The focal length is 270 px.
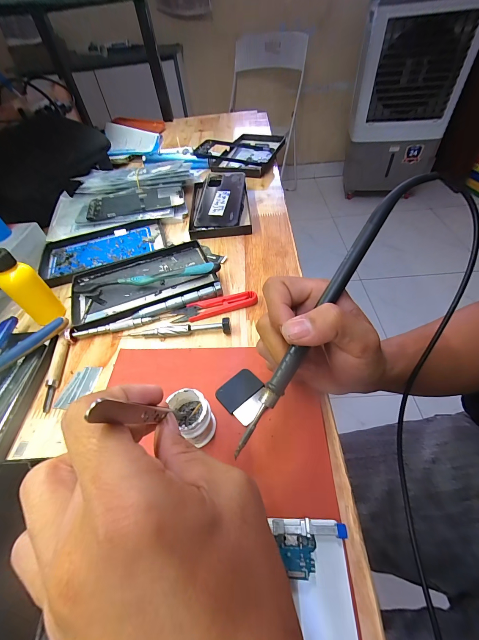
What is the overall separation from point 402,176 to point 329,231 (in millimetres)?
491

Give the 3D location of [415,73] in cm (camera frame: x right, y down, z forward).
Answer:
(71.4, -99.6, 111.3)

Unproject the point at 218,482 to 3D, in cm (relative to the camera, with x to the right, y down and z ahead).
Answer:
(-0.9, 6.9, 11.6)

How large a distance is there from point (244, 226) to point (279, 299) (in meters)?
0.253

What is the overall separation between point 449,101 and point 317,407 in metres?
1.625

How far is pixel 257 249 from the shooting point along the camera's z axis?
0.398 m

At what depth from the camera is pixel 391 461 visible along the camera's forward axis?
0.314 meters

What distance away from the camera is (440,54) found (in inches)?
41.39

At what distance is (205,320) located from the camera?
31.5cm

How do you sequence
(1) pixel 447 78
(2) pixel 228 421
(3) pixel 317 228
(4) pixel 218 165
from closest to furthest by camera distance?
(2) pixel 228 421
(4) pixel 218 165
(1) pixel 447 78
(3) pixel 317 228

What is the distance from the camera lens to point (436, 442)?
32.4 centimetres

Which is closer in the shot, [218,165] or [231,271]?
[231,271]

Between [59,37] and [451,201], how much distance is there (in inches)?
81.57

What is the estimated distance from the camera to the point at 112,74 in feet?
3.546

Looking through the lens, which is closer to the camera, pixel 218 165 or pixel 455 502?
pixel 455 502

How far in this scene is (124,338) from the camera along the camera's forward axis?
12.01 inches

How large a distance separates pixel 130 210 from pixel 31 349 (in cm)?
25.6

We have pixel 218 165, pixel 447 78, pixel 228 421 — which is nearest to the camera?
pixel 228 421

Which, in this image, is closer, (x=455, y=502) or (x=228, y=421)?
(x=228, y=421)

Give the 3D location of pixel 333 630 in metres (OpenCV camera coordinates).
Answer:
(0.051, 0.170, 0.151)

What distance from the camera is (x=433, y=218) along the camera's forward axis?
1508 mm

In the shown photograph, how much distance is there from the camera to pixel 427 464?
308 millimetres

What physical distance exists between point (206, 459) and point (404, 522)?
0.930ft
